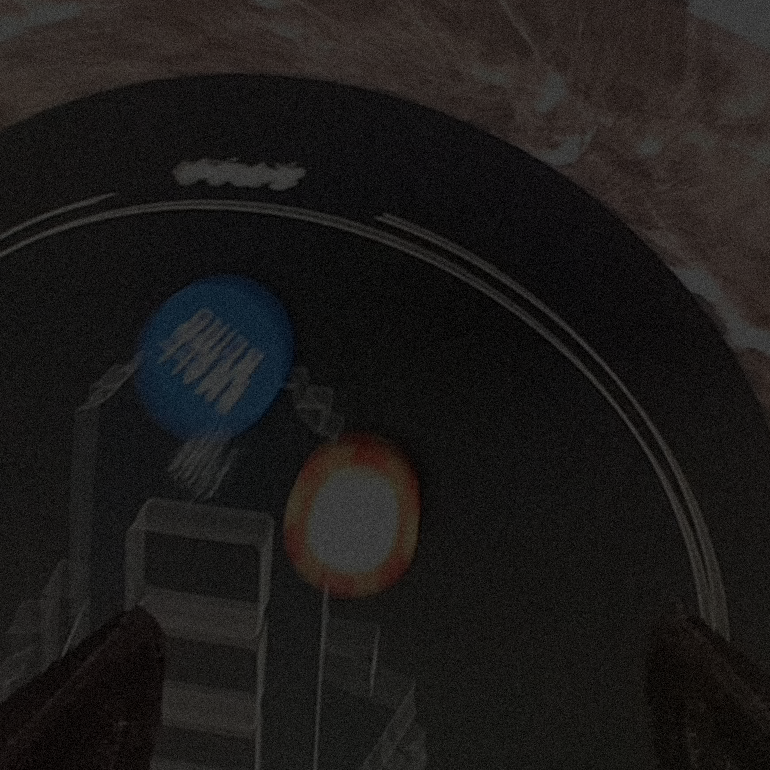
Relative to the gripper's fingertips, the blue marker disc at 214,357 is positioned 6.2cm left, 0.2cm up and 10.9cm forward.
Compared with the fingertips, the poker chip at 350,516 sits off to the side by 1.6cm left.
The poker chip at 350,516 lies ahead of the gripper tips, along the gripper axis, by 7.9cm.
